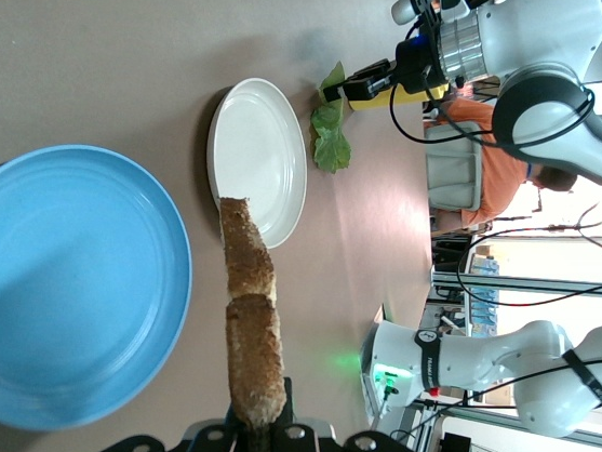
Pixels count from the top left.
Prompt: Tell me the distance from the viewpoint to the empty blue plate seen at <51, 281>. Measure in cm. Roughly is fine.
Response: Depth: 29 centimetres.

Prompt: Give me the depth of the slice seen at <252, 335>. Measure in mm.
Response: About 121 millimetres from the camera.

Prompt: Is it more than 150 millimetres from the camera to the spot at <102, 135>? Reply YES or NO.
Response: YES

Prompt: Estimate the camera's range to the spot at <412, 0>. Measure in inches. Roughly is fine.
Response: Approximately 22 inches.

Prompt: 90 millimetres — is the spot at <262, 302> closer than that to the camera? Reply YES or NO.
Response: NO

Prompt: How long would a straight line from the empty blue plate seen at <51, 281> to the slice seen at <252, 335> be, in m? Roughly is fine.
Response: Roughly 0.24 metres.

